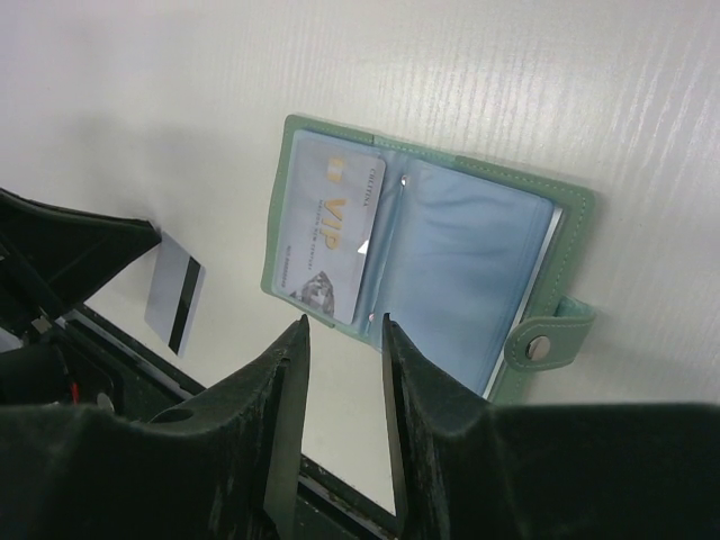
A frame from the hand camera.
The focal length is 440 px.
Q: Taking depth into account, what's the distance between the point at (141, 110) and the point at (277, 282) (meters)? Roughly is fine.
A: 0.18m
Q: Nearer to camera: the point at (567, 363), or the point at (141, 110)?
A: the point at (567, 363)
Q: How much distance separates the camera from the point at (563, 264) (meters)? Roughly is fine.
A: 0.17m
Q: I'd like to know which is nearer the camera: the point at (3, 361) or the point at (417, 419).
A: the point at (417, 419)
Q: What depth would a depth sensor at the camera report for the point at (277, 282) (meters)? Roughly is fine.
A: 0.25m
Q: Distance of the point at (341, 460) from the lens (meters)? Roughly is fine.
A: 0.26m
